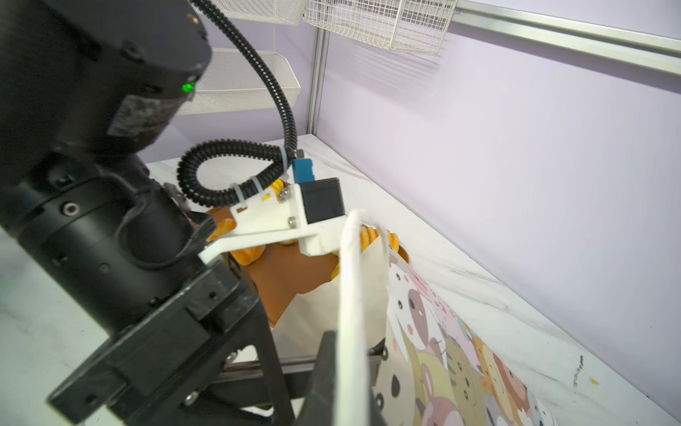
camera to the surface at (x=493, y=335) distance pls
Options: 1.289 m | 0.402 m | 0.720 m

0.402 m

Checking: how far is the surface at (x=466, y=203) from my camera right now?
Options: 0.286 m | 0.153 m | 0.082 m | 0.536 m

0.536 m

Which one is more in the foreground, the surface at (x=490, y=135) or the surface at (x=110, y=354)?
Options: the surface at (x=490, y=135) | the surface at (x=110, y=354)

the surface at (x=110, y=354)

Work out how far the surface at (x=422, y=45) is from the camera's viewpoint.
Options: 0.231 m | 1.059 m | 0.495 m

0.495 m

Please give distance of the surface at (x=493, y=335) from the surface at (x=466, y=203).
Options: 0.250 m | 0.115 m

0.250 m

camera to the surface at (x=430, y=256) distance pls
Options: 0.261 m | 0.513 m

0.513 m

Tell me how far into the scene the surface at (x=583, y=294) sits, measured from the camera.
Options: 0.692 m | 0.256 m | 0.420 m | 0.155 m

0.420 m

